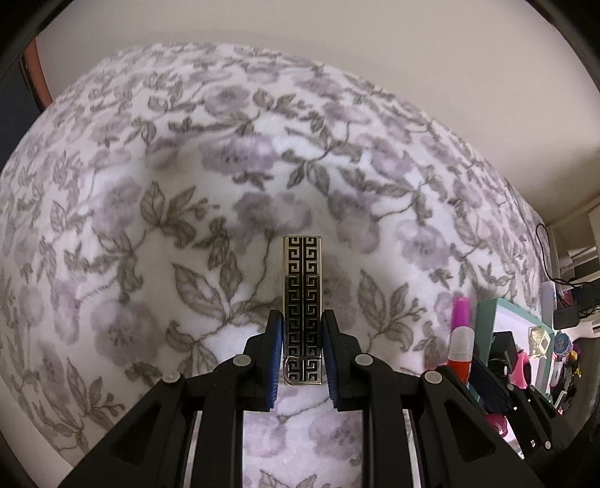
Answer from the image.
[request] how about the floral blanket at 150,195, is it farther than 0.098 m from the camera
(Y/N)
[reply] Y
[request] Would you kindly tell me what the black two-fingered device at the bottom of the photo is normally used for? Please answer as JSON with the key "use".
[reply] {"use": "gripping and picking up objects"}
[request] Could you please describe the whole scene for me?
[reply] A black gripper is reaching over a pale fabric printed with greyish-purple flowers and leaves, with a slim patterned item between its fingers. On the right there is an assortment of small items, including a tube with a bright pink cap and a green-edged container. A plain, light-coloured surface is visible behind the fabric.
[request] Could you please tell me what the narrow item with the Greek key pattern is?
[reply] It is a slim, rectangular black-and-gold object that looks like a small decorative case.
